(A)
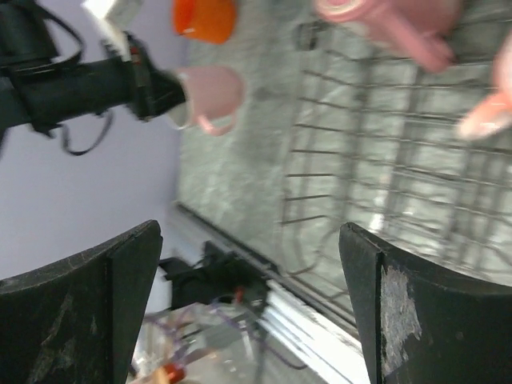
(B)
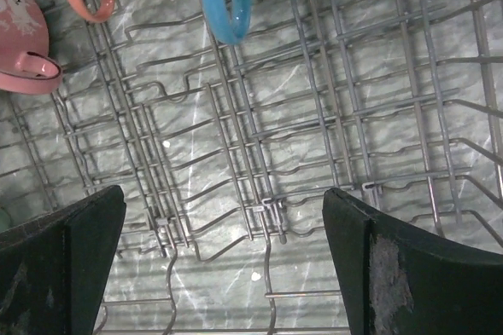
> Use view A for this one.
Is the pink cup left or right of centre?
Right
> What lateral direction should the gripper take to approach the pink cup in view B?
Left
